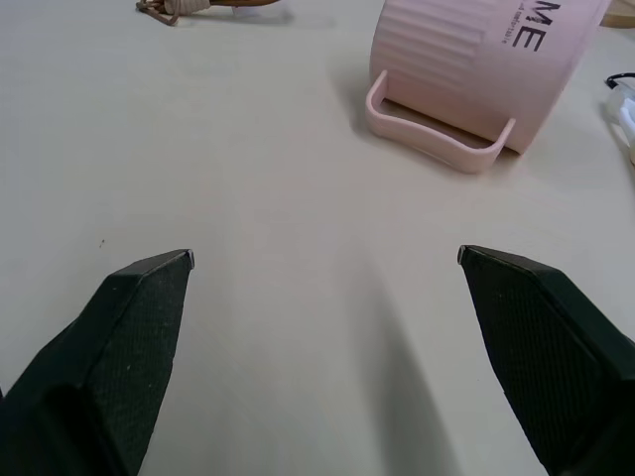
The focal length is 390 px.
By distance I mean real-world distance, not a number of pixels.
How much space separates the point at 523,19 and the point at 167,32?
0.241 meters

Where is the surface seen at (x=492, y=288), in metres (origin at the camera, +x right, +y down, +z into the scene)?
(0.040, 0.011, 0.087)

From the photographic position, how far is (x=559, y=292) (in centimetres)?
6.9

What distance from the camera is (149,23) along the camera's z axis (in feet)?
0.975

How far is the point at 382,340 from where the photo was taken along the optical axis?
0.138 meters

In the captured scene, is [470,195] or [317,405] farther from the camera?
[470,195]

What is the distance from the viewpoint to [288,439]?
113mm

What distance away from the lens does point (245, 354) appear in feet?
0.423

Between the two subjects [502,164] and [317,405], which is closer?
[317,405]

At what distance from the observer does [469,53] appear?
19.0 centimetres

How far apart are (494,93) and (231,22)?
22.2cm

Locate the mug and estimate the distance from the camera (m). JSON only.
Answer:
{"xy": [476, 60], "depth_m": 0.189}

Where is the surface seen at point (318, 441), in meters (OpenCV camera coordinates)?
(0.002, 0.059, 0.113)

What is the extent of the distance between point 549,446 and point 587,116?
0.288 m

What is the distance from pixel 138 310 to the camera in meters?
0.069

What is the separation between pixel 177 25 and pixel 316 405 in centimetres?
30.0

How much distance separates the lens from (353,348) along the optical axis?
13.5 cm

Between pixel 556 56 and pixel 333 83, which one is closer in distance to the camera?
pixel 556 56
